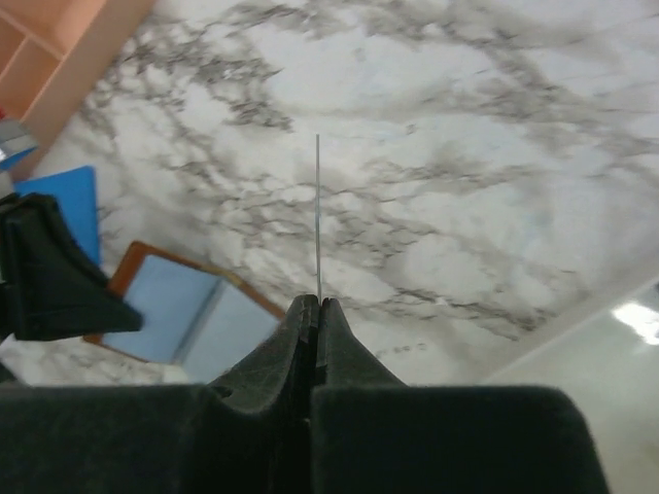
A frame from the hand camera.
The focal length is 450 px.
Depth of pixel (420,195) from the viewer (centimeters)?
33.8 cm
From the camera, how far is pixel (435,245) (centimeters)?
33.2 cm
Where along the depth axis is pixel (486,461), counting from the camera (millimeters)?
30 mm
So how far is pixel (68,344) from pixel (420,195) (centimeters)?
40.2 cm
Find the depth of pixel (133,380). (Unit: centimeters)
44.1 cm
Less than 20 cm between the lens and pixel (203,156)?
No
